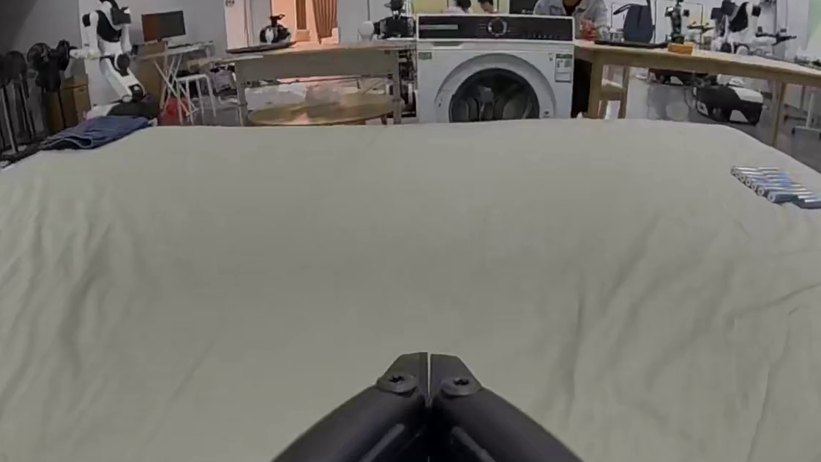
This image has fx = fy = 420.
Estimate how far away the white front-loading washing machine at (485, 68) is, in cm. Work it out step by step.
True size ≈ 57.9 cm
Edges: (417, 68), (573, 68)
Size in the image = 573 - 417 = 156 px
Distance from the camera = focal length · true size / size in the image = 420 · 57.9 / 156 = 155.9 cm
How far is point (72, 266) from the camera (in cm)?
39.5
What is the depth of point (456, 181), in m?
0.660
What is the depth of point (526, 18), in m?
1.411
